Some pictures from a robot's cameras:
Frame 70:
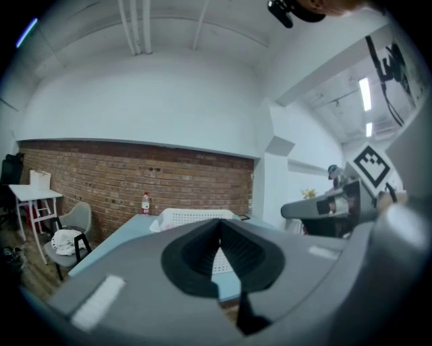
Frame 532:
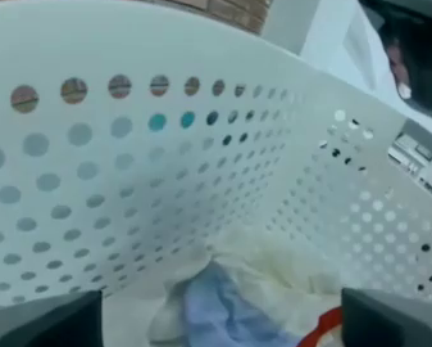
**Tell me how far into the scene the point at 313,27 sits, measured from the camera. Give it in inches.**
23.1 in

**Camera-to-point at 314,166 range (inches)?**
7.1 in

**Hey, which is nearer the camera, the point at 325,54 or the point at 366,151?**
the point at 366,151

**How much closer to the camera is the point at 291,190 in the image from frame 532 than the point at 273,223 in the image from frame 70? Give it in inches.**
31.2 in

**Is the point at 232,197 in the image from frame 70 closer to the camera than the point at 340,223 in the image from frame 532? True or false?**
false

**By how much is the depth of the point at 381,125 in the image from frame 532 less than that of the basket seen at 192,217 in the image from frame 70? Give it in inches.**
15.5 in

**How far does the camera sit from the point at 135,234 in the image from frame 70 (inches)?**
19.0 in

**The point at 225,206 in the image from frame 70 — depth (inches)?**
41.9 in

